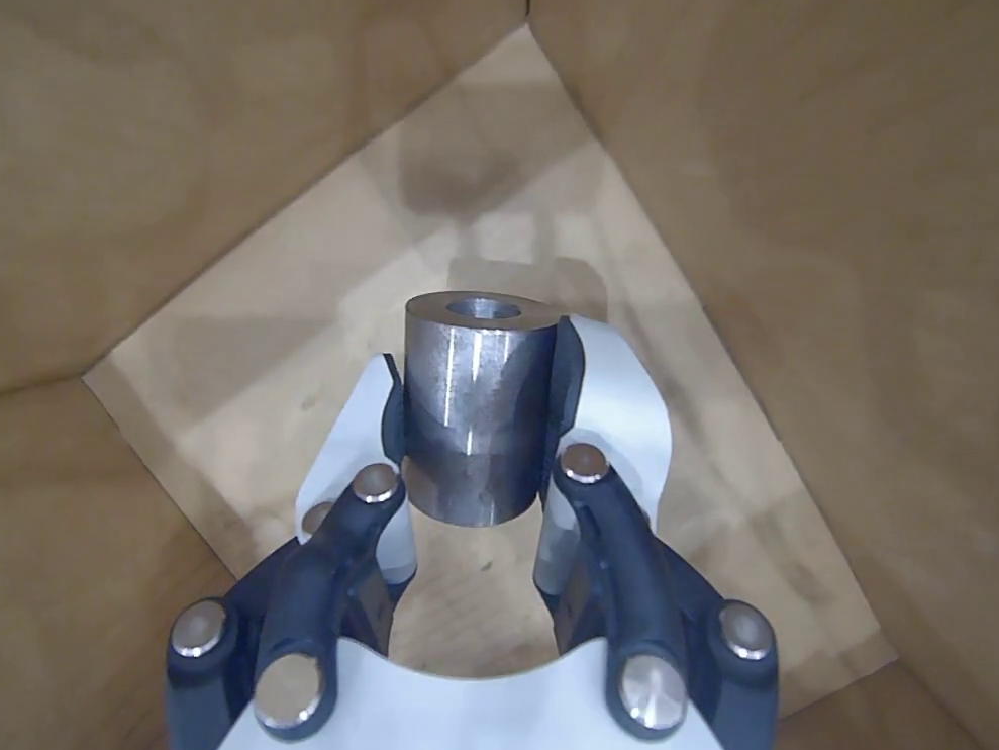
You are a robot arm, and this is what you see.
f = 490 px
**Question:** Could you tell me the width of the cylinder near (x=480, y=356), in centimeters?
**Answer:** 3.3 centimeters

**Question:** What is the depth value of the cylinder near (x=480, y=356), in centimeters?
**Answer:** 10.6 centimeters

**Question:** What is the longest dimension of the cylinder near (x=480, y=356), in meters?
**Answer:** 0.058 meters

